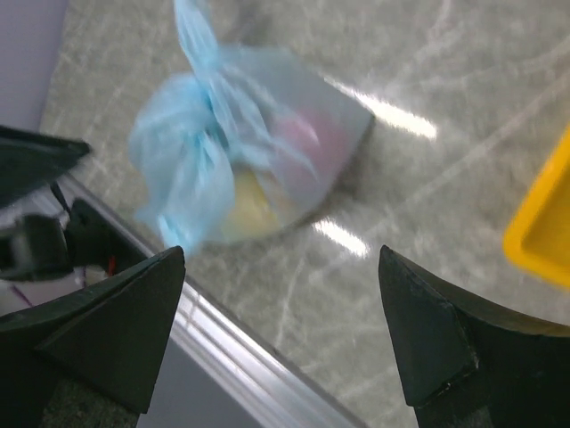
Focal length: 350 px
- The surface at (420,24) — depth? (Unit: inches) Digits only.
= 13.2
- Which is the closer of the two, the surface at (243,167) or the surface at (43,266)?
= surface at (243,167)
- How far does the surface at (174,63) lie from the point of view of this shot? (Unit: inches) Digits only.
= 19.2
- Which object lies further away from the lens, the surface at (110,315) or the surface at (3,176)?
= surface at (3,176)
- depth of the surface at (217,398)
(Unit: inches) Digits only.
= 18.8
- how far the surface at (43,266) from the surface at (243,167)
(Unit: inches) Digits only.
= 12.4
- How far is the surface at (420,24) away from the surface at (3,176)? (Unit: inches) Digits only.
= 14.5
